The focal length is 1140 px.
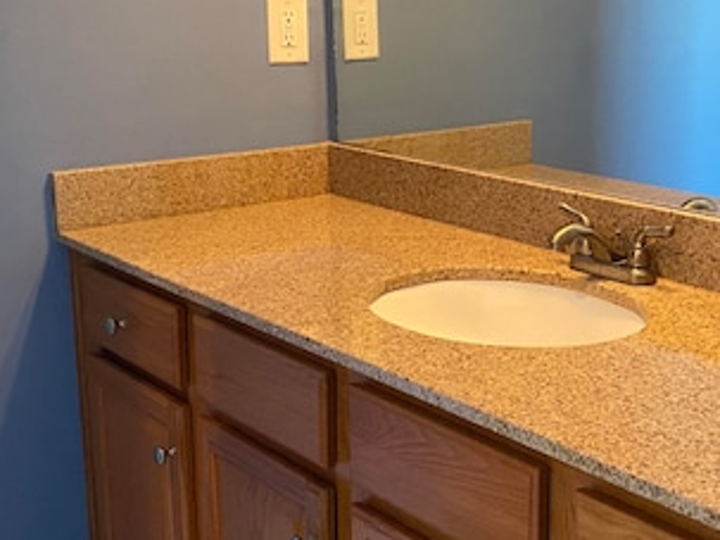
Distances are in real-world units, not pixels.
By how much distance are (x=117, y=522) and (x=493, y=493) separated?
101cm

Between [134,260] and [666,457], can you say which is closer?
[666,457]

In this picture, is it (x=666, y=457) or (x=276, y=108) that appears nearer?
(x=666, y=457)

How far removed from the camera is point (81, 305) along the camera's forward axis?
1971 millimetres

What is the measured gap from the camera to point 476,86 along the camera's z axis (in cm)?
203

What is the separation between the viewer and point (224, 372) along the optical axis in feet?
5.28

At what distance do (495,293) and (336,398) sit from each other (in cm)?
38

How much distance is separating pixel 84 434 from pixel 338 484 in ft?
2.50

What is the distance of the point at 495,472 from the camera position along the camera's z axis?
115 centimetres

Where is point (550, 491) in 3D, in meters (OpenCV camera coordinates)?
(0.19, 0.22, 1.10)

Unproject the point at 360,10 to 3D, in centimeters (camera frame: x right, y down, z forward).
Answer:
(0, -49, 214)

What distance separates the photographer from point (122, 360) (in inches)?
74.5

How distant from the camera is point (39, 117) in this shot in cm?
190

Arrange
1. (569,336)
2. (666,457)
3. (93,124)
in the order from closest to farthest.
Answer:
(666,457) < (569,336) < (93,124)

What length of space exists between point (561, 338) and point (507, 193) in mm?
365

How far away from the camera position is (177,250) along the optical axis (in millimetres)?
1816

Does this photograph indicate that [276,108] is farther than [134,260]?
Yes

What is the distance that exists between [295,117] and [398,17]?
268 mm

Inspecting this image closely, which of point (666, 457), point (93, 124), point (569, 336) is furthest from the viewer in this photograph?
point (93, 124)

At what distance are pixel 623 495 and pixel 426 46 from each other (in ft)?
4.13

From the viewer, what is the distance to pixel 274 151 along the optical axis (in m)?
2.15

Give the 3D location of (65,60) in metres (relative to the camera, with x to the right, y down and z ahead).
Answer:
(-0.47, -0.34, 1.90)

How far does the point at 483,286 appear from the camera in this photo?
168 cm
